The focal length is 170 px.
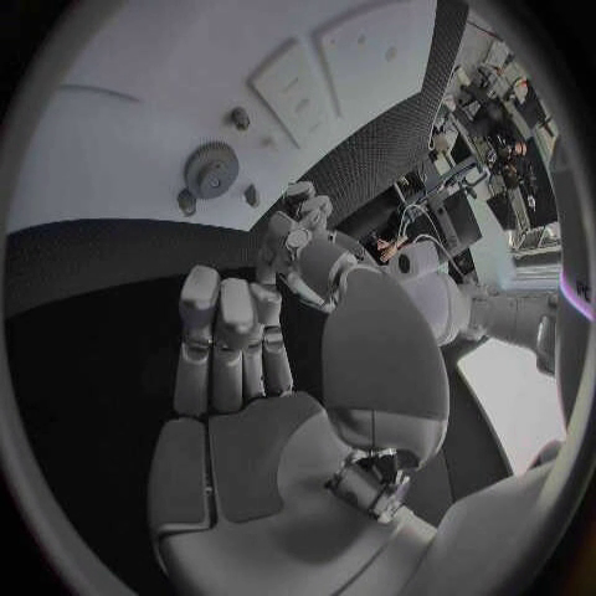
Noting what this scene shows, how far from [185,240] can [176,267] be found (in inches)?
3.01

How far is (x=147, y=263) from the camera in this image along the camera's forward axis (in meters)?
0.211

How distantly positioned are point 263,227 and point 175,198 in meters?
0.221

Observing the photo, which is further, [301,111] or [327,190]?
[327,190]

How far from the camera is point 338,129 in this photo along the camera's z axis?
188 millimetres

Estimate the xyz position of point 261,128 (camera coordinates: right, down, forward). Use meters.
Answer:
(-0.034, -0.145, 0.143)

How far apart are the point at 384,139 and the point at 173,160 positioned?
0.358m

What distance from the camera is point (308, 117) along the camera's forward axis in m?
0.148

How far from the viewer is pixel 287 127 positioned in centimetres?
14.9

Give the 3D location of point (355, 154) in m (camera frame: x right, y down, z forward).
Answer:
(0.121, -0.220, 0.264)

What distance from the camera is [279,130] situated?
0.156m

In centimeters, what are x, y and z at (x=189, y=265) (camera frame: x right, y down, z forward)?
(-21.5, -5.4, 30.6)

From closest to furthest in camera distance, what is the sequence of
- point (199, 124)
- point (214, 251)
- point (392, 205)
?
point (199, 124) → point (214, 251) → point (392, 205)

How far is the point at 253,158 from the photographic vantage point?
0.575 ft

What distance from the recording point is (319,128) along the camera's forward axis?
0.173m

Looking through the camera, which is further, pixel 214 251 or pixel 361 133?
pixel 214 251

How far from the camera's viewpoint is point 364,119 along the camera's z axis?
0.183 metres

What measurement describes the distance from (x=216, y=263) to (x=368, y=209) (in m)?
1.132

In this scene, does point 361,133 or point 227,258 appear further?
point 227,258

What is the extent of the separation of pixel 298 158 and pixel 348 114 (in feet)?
0.288

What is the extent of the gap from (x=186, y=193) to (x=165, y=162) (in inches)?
1.68

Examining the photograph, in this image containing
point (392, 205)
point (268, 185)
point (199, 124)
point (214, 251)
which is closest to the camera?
point (199, 124)

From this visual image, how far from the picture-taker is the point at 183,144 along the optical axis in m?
0.110
